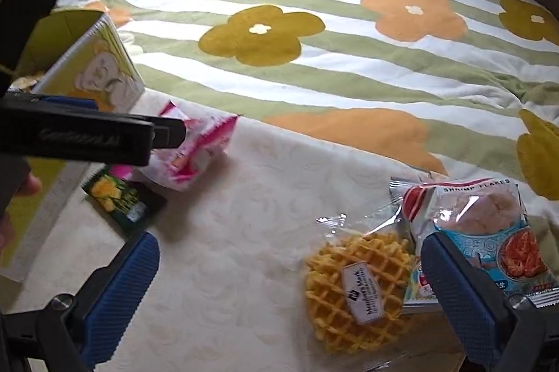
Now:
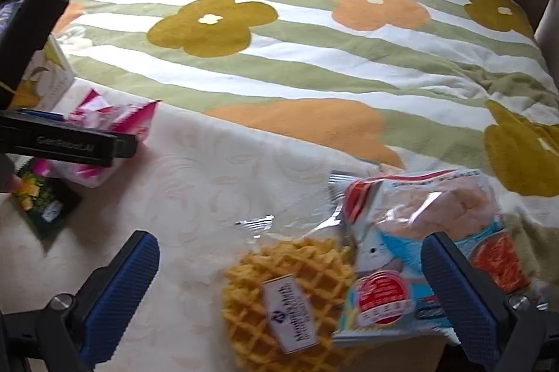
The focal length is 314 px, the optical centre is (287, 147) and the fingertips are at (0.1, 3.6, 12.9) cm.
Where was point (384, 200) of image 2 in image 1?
[437, 202]
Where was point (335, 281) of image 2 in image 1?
[397, 266]
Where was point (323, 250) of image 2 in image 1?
[387, 242]
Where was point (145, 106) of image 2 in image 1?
[228, 120]
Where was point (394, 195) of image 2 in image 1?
[445, 198]
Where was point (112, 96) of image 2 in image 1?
[187, 107]
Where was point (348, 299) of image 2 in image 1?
[411, 277]
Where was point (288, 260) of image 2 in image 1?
[360, 250]
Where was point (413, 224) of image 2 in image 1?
[459, 221]
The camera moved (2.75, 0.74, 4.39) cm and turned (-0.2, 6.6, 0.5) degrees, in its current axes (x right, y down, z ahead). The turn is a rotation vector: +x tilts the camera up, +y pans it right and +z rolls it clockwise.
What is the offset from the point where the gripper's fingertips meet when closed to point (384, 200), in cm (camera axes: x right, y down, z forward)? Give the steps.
Same point in image 1: (437, 202)
Lens distortion: too large to triangulate
Estimated depth ≈ 15.6 cm
Right of the camera ≈ 5.0 cm
Down from the camera ≈ 2.8 cm
Offset = (right, down, depth) - fingertips = (5.0, 2.8, 15.6) - (0.1, 3.6, 12.9) = (4.9, -0.8, 2.7) cm
Between the fingers? no
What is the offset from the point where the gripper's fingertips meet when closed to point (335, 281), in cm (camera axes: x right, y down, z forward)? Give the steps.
Same point in image 1: (397, 266)
Lens distortion: too large to triangulate
Estimated depth ≈ 15.6 cm
Right of the camera ≈ 2.5 cm
Down from the camera ≈ 7.2 cm
Offset = (right, down, depth) - fingertips = (2.5, 7.2, 15.6) - (0.1, 3.6, 12.9) = (2.4, 3.6, 2.7) cm
Between the fingers? no
